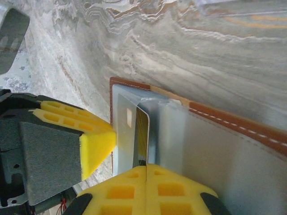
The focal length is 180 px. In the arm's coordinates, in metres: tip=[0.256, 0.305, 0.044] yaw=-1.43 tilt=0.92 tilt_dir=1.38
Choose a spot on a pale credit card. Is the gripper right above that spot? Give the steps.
Pale credit card: at (133, 134)
Spot straight below the gripper: (171, 162)
Offset right in the image ≈ -0.033 m
Offset up in the image ≈ 0.010 m
Image right, in the arm's axes = (cos(yaw), sin(yaw)) = (cos(-1.43), sin(-1.43)) = (0.140, -0.990)
Image up, in the arm's axes = (-sin(yaw), cos(yaw)) = (0.990, 0.140)
Move = offset right × image right + offset up × image up = -0.033 × (0.140, -0.990) + 0.010 × (0.990, 0.140) = (0.005, 0.034) m
Target = tip + move = (0.256, 0.305) + (0.005, 0.034) = (0.261, 0.339) m
Length of the move = √(0.005² + 0.034²) = 0.034 m
Lined up (within 0.02 m)? 0.034 ≥ 0.02, so no
